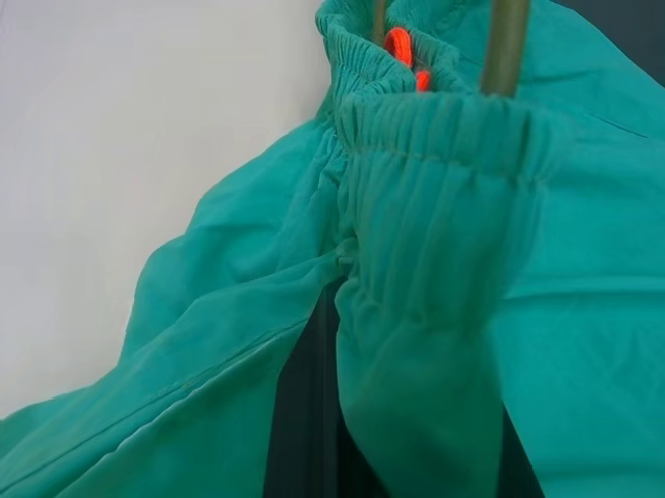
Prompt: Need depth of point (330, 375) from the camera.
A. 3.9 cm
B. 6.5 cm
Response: B

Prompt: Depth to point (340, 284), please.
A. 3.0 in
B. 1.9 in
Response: A

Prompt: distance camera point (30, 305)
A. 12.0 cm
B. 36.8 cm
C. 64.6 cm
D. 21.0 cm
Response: D

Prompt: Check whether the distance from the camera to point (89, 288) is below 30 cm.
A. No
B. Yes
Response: B

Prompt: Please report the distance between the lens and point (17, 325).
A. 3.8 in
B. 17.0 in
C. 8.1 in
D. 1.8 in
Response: C

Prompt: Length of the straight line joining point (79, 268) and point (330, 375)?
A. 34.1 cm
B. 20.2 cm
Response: B

